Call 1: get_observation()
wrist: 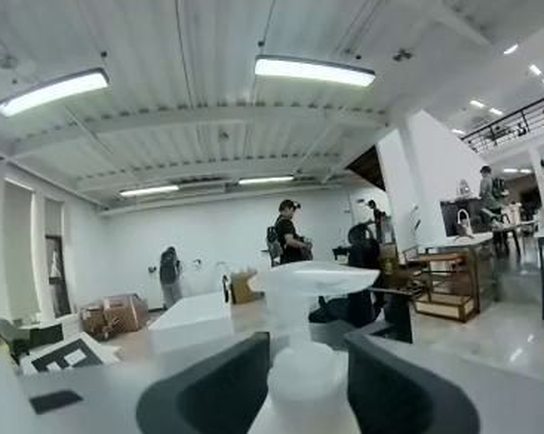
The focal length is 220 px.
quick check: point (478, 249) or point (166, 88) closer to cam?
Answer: Point (478, 249) sits closer.
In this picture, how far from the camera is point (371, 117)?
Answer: About 3.12 m.
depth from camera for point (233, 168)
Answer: Somewhere near 4.49 m.
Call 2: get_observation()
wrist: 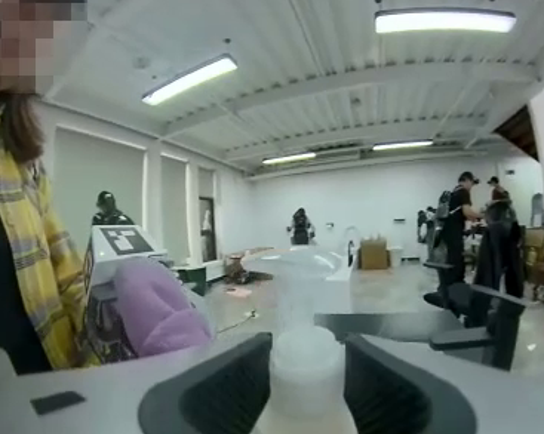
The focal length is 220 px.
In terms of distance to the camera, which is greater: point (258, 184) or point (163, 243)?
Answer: Farther: point (258, 184)
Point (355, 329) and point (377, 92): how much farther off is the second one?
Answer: I'd say 2.20 m.
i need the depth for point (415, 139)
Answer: Approximately 3.68 m.
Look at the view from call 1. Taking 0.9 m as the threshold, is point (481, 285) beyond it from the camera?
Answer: yes
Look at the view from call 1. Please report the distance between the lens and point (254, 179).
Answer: Maybe 4.82 m.
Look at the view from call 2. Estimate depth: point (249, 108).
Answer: 3.04 m, roughly.
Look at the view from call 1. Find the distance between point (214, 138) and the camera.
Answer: Depth: 3.54 m.
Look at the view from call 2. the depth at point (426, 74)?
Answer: Looks like 2.04 m.
